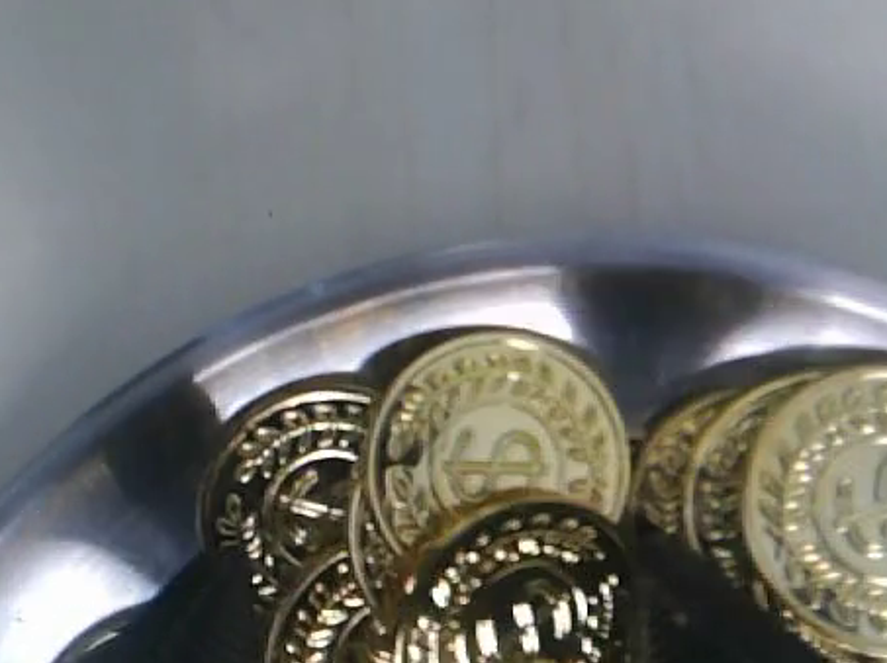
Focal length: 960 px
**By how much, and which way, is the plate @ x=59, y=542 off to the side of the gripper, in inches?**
left by 1.9

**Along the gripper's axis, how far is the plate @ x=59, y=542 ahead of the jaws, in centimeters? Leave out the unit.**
1.0

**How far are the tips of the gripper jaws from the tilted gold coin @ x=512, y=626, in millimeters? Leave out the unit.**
10

